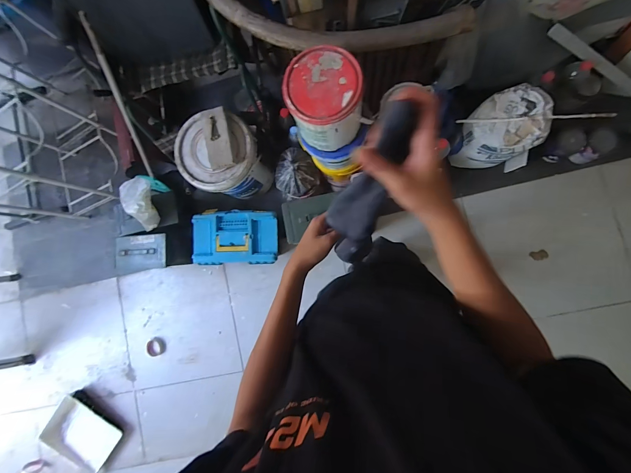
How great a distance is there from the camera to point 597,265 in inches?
50.73

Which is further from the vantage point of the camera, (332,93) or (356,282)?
(332,93)

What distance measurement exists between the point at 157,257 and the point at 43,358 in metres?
0.930

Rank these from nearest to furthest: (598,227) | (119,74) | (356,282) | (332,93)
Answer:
(356,282) < (332,93) < (119,74) < (598,227)

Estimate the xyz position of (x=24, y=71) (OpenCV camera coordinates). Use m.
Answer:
(-1.395, -0.791, 1.386)

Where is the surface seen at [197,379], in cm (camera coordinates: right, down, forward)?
(-59.1, 71.3, 146.1)

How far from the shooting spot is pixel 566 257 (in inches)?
53.01

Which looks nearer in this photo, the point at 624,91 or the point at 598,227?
the point at 624,91

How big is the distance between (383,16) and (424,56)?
29.8 centimetres

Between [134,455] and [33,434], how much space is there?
0.615 m

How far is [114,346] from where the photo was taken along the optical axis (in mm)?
1509

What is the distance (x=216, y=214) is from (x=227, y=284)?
1.220ft

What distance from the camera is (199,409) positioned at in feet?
4.768

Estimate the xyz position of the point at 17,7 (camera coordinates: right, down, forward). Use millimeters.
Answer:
(-1207, -928, 1168)

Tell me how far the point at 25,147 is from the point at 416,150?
2327mm

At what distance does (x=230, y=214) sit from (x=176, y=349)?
0.762 meters

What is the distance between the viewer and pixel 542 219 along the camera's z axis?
1.333m

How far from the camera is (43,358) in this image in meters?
1.550

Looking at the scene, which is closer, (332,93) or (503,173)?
(332,93)

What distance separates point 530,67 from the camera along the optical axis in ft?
3.341

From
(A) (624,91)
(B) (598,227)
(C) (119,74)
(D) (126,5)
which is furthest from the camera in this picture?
(B) (598,227)

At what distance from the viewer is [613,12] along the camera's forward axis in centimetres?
92.1

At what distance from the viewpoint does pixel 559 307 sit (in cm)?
135.8
